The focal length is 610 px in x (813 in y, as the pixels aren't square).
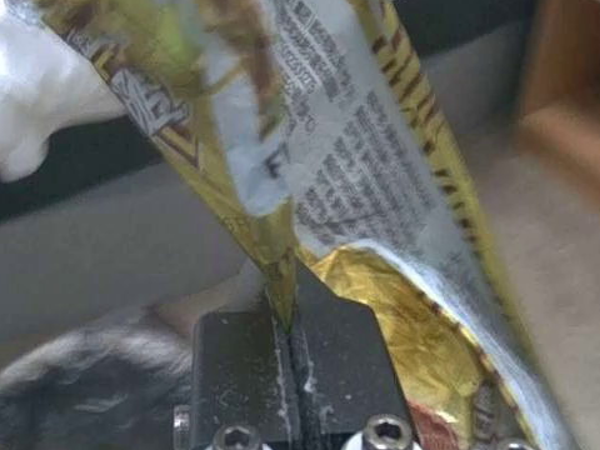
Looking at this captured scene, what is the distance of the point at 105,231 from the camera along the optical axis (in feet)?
2.515

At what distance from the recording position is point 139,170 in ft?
2.482

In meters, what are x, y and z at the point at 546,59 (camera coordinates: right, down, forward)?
(0.396, -0.200, 1.061)

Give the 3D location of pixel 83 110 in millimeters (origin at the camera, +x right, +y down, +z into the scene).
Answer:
(-244, -97, 665)

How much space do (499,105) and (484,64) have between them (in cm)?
8.7

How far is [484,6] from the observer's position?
3.261 ft

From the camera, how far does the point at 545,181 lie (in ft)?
3.704

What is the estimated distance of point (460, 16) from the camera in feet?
3.206

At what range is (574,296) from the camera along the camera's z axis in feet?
3.154

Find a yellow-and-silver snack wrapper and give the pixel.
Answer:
(281,85)

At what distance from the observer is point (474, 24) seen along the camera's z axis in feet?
3.280

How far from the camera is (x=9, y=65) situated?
22.59 inches
